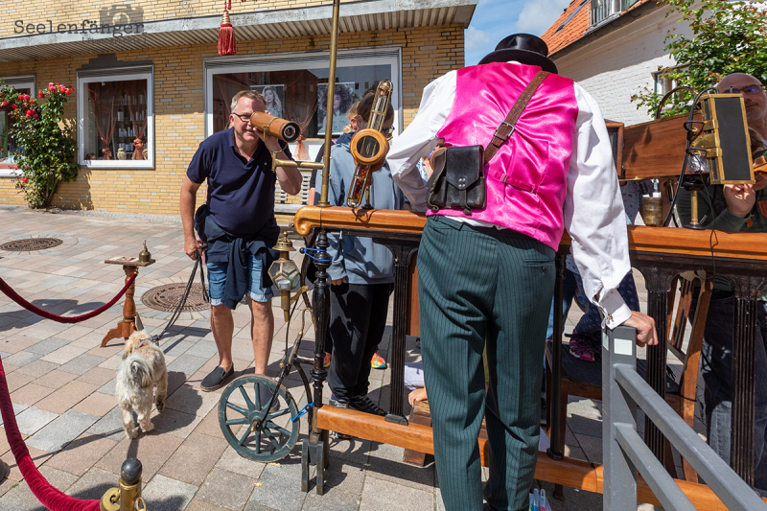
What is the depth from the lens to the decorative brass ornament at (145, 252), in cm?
337.3
